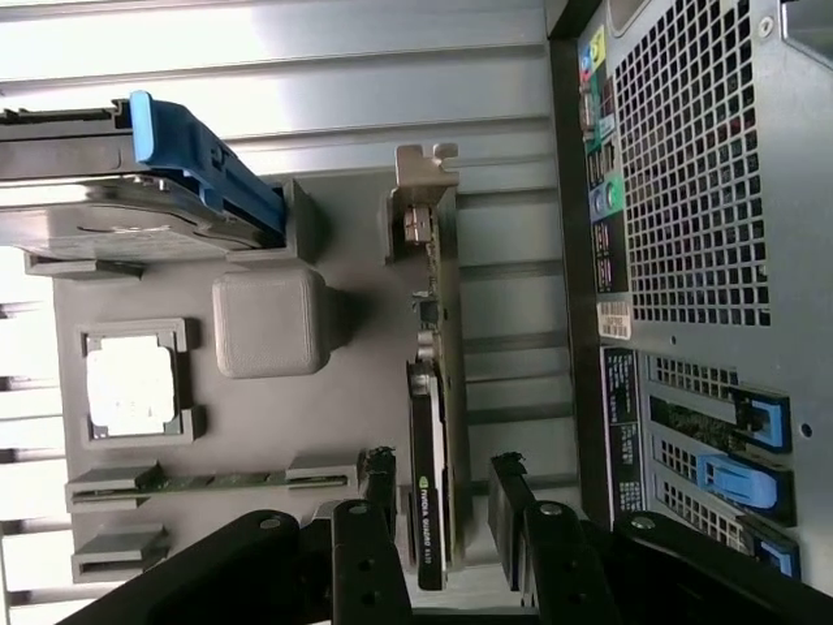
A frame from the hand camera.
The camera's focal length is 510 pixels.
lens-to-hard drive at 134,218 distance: 0.151 m
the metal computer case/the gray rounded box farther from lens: The metal computer case
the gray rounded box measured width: 0.029 m
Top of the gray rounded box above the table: 0.141 m
